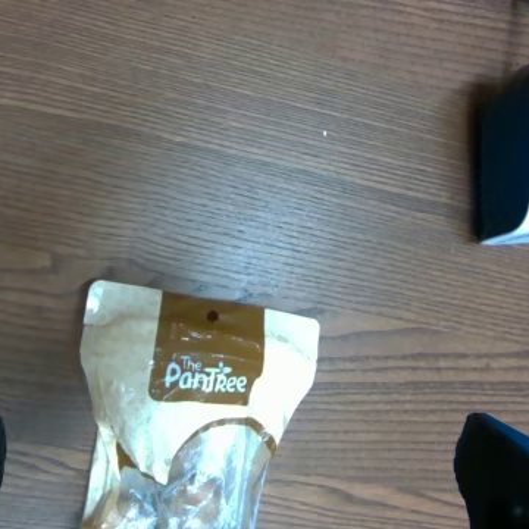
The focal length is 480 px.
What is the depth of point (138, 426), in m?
0.276
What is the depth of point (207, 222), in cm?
32.0
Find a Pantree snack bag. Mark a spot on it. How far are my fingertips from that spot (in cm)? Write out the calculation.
Where the fingertips would meet: at (219, 434), depth ≈ 9.5 cm
Pantree snack bag: at (199, 365), depth ≈ 28.5 cm
Forward = object depth − fingertip depth = 28.5 − 9.5 = 19.0 cm
Right of the fingertips ≈ -1.4 cm
Down from the fingertips ≈ 2.6 cm
Total distance = √(forward² + right² + down²) = √(19.0² + (-1.4)² + 2.6²) = 19.2 cm
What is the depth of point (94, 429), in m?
0.311
